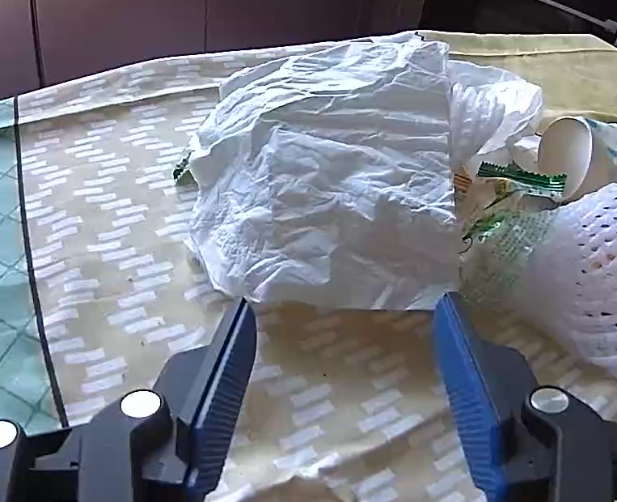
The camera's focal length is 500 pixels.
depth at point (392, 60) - 212 mm
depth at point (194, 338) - 184 mm
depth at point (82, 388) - 161 mm
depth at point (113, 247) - 211 mm
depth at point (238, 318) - 114 mm
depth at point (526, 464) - 69 mm
